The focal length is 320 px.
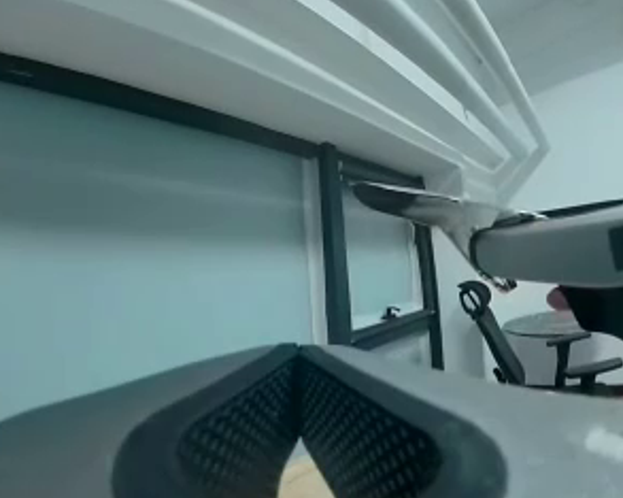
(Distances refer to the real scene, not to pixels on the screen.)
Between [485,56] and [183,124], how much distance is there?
3.844ft

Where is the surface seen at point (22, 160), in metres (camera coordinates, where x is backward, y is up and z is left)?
(-0.634, 0.197, 0.753)

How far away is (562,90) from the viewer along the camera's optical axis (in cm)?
204.8

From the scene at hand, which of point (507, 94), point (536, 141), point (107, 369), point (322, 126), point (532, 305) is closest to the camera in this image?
point (107, 369)

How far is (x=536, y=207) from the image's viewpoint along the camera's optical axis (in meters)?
2.26

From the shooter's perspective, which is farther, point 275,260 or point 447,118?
point 447,118

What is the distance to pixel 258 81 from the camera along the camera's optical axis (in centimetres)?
82.2

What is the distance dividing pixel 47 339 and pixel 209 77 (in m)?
0.82

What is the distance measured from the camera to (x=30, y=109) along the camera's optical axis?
636 mm

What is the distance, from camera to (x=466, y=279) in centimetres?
178.8

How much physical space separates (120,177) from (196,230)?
0.29 meters

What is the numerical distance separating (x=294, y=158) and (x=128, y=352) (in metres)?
0.96

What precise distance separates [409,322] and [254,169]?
1.14 m

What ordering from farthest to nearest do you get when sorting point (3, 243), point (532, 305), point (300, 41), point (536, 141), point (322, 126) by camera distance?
point (532, 305) > point (536, 141) > point (322, 126) > point (300, 41) > point (3, 243)

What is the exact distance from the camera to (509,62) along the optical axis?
43.38 inches

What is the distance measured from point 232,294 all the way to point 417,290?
122.8cm

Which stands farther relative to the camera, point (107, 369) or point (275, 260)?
point (275, 260)

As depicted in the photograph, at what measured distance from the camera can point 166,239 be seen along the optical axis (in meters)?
0.92

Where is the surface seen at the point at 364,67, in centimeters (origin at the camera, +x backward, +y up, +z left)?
(-110.9, 69.9, -21.6)

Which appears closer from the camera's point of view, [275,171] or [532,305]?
[275,171]

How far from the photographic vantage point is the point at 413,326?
5.832ft

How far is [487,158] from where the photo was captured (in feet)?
7.37

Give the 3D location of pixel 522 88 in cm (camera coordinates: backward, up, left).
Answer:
(-129.6, 74.4, -105.4)
